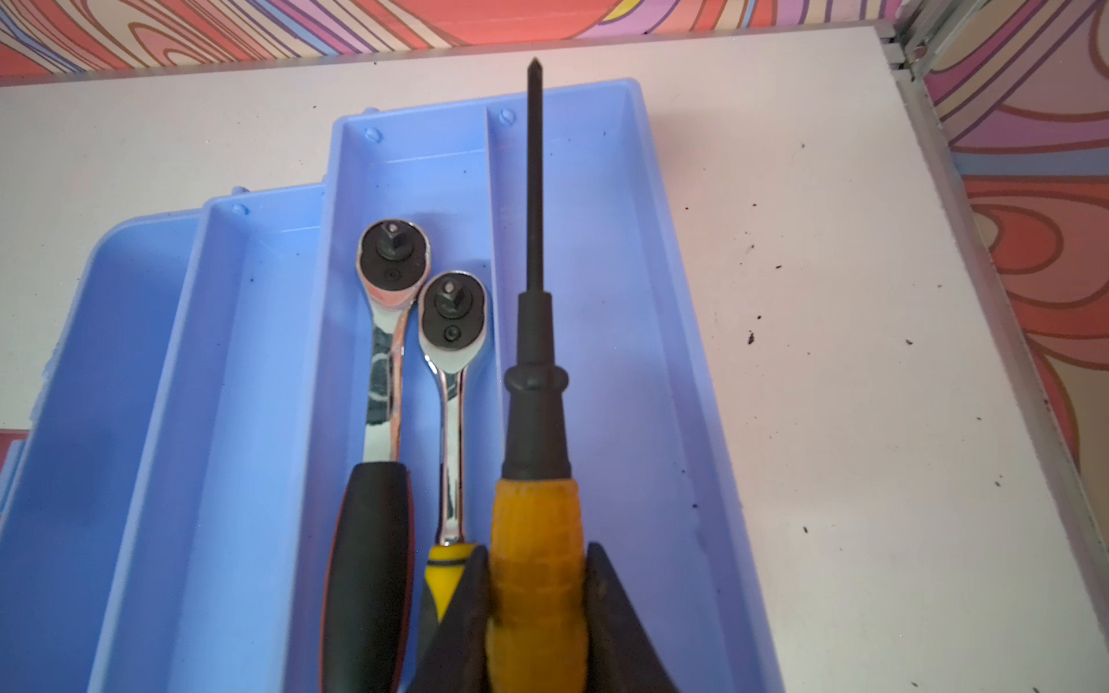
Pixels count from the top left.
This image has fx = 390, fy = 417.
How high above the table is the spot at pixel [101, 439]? 4.5 cm
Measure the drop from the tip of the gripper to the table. 13.5 cm
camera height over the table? 24.0 cm
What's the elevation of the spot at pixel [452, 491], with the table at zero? 11.6 cm
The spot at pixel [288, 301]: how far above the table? 7.5 cm
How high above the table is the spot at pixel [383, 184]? 11.1 cm
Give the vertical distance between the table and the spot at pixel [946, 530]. 0.0 cm
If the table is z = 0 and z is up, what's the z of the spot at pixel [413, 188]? 10.9 cm
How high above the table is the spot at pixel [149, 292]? 4.1 cm
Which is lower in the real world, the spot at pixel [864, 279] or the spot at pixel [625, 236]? the spot at pixel [864, 279]
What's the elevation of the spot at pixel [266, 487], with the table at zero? 7.5 cm
